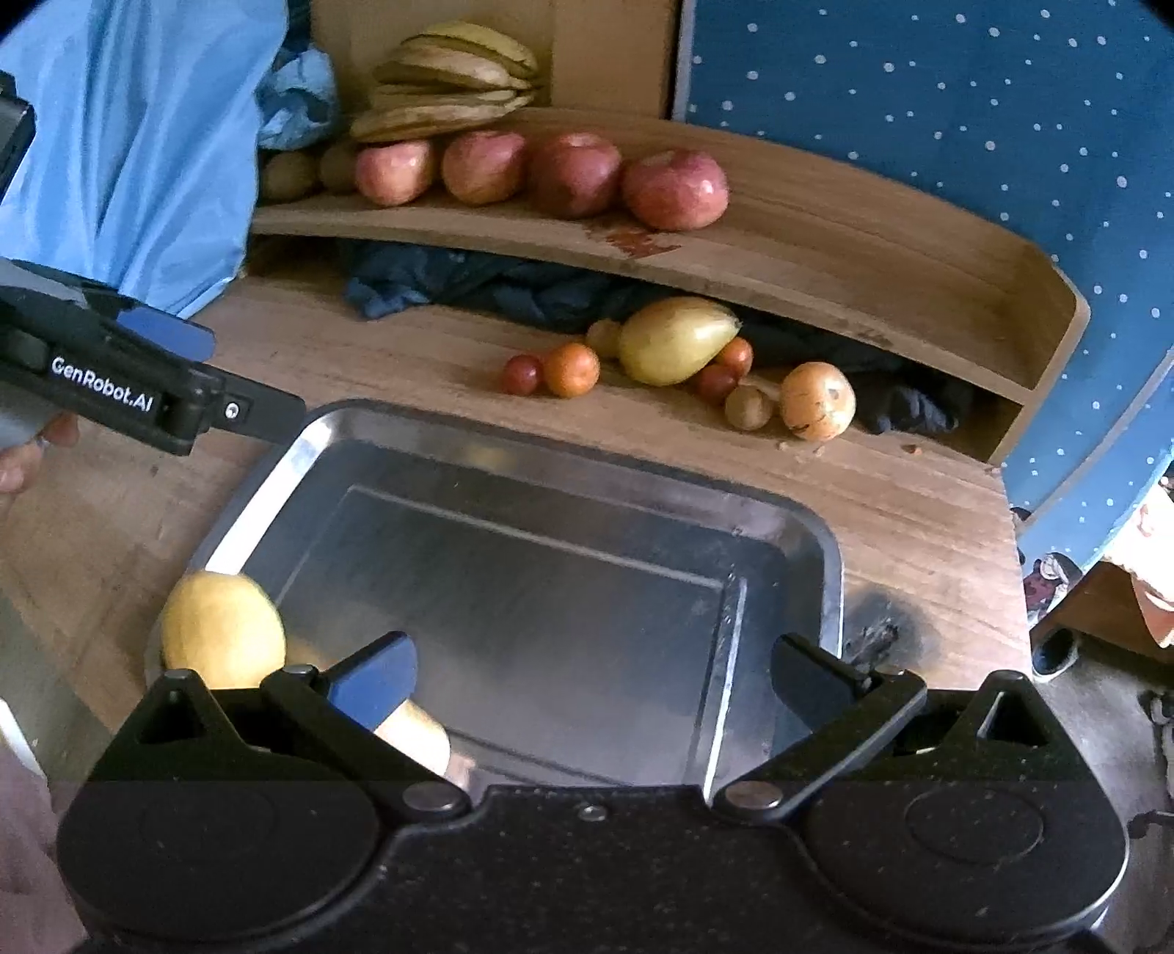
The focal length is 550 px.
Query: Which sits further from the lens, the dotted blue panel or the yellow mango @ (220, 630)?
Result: The dotted blue panel.
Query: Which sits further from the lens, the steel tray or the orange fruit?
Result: The orange fruit.
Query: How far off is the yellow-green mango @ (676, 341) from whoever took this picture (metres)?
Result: Approximately 0.294 m.
